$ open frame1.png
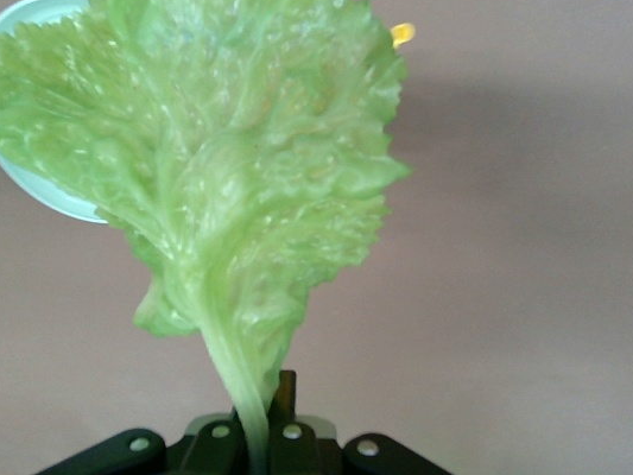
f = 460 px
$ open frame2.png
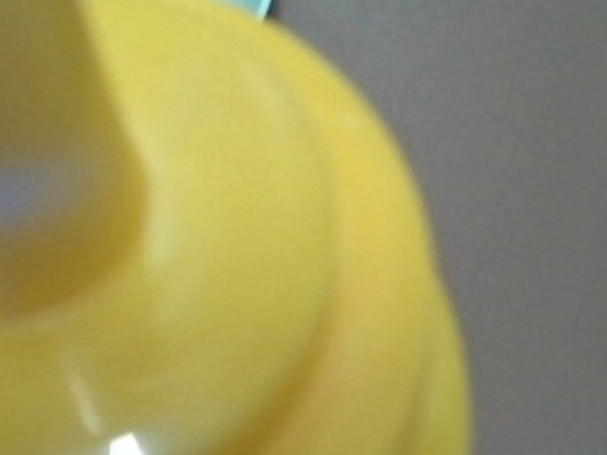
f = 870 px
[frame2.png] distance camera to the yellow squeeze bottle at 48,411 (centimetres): 8.6
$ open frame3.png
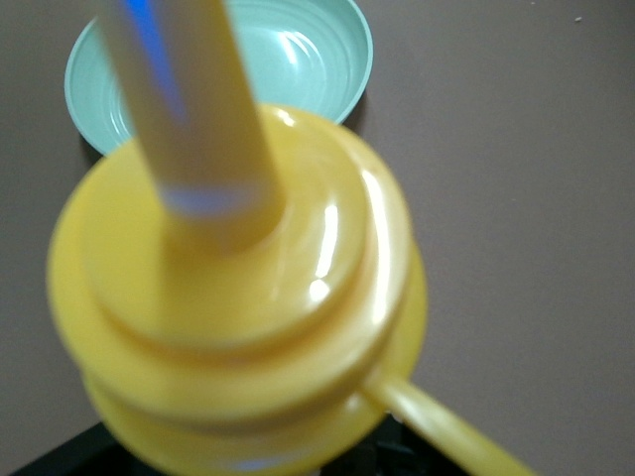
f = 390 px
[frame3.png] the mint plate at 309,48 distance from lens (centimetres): 27.8
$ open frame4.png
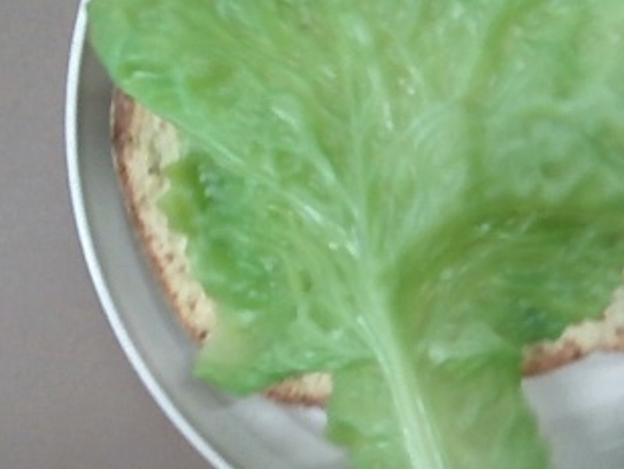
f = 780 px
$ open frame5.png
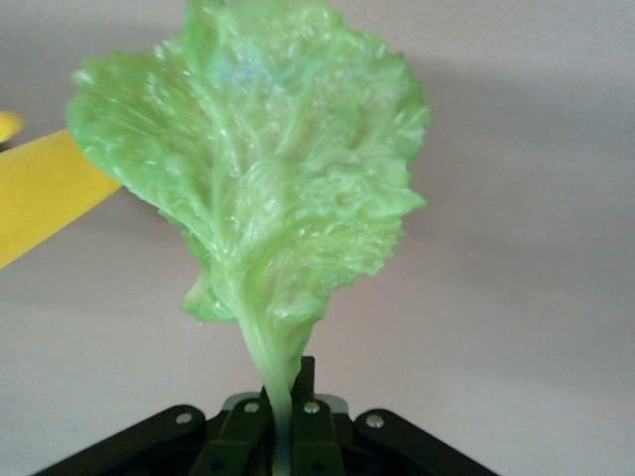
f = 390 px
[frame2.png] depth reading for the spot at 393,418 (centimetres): 10.3
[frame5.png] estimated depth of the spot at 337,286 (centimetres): 15.9
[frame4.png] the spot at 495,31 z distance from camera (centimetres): 15.0
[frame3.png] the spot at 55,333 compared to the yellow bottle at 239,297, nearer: yellow bottle at 239,297
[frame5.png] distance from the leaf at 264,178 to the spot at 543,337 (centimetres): 28.5
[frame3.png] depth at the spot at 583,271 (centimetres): 20.8
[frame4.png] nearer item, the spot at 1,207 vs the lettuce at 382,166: lettuce at 382,166
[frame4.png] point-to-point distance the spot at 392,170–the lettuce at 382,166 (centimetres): 0.2
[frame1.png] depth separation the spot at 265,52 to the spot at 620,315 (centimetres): 37.6
